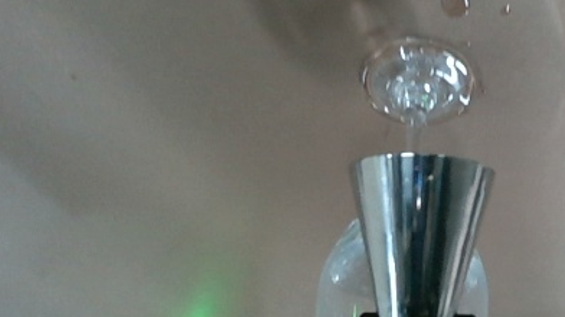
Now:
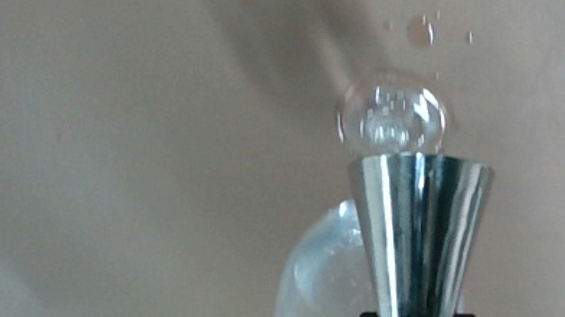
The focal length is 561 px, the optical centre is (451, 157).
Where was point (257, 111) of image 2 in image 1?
[279, 65]
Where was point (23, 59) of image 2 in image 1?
[30, 4]
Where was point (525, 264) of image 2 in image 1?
[534, 206]
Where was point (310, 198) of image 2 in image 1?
[330, 142]
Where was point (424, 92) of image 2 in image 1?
[453, 58]
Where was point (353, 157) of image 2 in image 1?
[376, 111]
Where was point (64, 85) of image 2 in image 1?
[75, 31]
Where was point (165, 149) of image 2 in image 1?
[184, 93]
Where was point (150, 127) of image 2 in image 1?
[168, 74]
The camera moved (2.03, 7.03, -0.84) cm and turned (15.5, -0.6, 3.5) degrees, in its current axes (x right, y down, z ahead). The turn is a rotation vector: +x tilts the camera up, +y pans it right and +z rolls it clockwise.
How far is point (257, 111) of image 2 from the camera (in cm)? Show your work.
Same point in image 1: (279, 65)
Lens distortion: small
With the camera's turn undone = (279, 65) rotated by (-15.5, 0.6, -3.5) degrees = (286, 228)
Disparity in y = 228 − 111 = 117 px
Pixels from centre = 228 − 157 = 71 px
Depth = (focal length × move down − pixels from centre × move ahead) ÷ disparity = (561 × 7.03 − 71 × (-0.84)) ÷ 117 = (3943.83 − (-59.64)) ÷ 117 = 4003.47 ÷ 117 = 34.2 cm
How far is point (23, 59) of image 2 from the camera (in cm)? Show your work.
Same point in image 1: (30, 4)
Lens distortion: too large to triangulate
Estimated depth ≈ 31.9 cm
